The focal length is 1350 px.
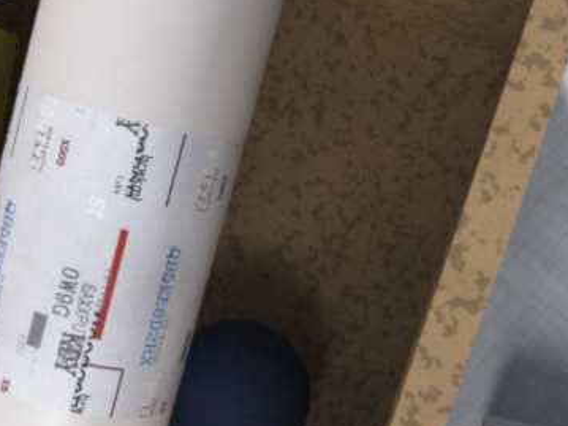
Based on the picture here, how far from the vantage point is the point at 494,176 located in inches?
12.10

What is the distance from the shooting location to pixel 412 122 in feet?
1.726

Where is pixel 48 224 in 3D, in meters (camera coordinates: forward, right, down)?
(0.335, -0.058, 0.003)

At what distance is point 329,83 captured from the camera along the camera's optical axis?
530 millimetres

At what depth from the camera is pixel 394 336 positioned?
526mm

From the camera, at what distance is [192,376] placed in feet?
1.581

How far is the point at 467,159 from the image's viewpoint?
0.523 m

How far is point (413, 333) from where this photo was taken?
0.525m

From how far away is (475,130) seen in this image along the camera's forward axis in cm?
52.3

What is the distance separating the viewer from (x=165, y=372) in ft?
1.160
